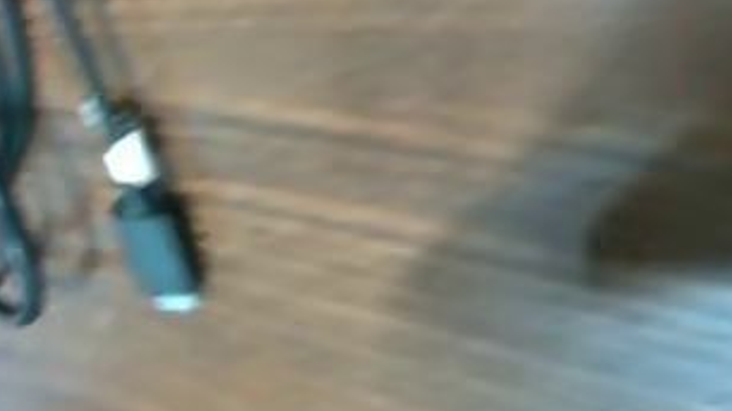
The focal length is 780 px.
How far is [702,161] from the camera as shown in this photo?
8.3 centimetres

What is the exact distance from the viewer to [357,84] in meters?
0.104

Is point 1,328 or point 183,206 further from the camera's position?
point 1,328

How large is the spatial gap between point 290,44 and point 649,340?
0.203 feet

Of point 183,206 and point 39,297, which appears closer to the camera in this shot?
point 183,206

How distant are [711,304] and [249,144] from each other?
7.0cm

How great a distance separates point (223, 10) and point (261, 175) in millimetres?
28

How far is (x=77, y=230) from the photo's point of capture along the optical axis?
0.173 meters

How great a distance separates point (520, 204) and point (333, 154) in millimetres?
29

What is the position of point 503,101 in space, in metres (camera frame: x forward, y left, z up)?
(0.093, -0.016, 0.012)

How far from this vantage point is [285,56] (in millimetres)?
108

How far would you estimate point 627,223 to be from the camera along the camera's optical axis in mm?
93

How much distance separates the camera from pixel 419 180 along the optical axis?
0.351 ft

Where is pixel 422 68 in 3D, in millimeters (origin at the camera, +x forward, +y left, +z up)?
(96, -7, 17)

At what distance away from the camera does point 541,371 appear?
11.5cm

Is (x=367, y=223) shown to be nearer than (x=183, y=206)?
Yes

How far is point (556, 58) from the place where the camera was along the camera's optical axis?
86mm

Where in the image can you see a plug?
(156, 240)
